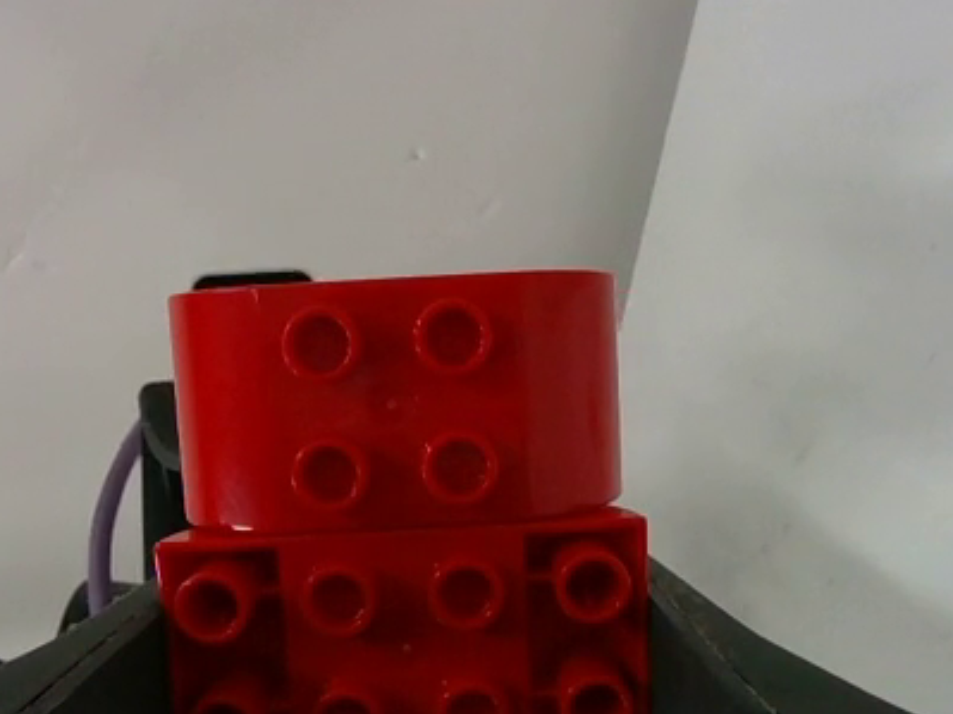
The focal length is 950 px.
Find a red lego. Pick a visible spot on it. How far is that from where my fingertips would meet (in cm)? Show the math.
Where the fingertips would meet: at (418, 575), depth ≈ 14.9 cm
Red lego: at (438, 643), depth ≈ 11.9 cm
Ahead = object depth - fingertip depth = 11.9 - 14.9 = -3.0 cm
Right of the fingertips ≈ 0.4 cm
Down from the fingertips ≈ 0.5 cm
Straight-line distance = sqrt(ahead^2 + right^2 + down^2) = sqrt((-3.0)^2 + 0.4^2 + 0.5^2) = 3.1 cm
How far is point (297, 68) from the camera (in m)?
0.68
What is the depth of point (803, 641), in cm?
40.1
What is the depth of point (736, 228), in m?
0.53
